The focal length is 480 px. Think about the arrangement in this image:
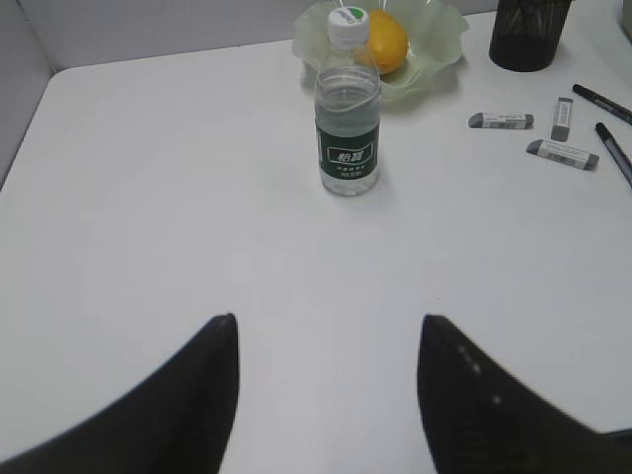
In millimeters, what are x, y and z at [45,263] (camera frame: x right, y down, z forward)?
(-249, 40, 453)

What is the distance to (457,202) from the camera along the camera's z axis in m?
0.47

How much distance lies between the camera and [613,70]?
589mm

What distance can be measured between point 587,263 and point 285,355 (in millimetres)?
262

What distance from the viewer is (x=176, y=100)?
0.61 meters

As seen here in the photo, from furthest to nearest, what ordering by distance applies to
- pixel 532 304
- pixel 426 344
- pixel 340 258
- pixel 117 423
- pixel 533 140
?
pixel 533 140
pixel 340 258
pixel 532 304
pixel 426 344
pixel 117 423

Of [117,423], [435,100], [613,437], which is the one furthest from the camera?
[435,100]

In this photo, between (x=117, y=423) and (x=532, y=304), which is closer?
(x=117, y=423)

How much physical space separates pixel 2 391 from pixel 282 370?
213 mm

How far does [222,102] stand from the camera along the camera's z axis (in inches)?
23.75

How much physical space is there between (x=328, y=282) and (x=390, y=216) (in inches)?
3.71

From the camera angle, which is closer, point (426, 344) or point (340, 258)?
point (426, 344)

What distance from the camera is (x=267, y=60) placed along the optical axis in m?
0.66

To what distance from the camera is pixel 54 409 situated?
35.9cm

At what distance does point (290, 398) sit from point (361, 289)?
10.6cm

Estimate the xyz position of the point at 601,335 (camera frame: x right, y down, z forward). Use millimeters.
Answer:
(214, 87, 368)

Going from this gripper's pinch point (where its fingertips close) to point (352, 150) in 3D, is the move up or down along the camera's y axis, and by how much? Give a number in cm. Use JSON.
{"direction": "up", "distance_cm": 9.7}

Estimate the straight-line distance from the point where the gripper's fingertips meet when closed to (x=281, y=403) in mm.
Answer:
251

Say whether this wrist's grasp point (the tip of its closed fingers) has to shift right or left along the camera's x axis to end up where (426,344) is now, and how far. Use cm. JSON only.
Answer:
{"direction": "right", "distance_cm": 2.2}

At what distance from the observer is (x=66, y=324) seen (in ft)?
1.33

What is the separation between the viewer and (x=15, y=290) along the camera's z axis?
1.422 feet

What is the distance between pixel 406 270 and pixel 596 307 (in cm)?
14.8

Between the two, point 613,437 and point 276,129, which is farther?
point 276,129

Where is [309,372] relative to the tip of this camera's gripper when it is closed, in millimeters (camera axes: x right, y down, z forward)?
(-8, 79, 244)

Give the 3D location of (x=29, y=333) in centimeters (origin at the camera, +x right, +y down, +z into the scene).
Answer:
(-23.6, 9.4, 40.4)

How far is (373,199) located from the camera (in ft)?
1.56

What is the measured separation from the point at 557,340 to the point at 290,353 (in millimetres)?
201
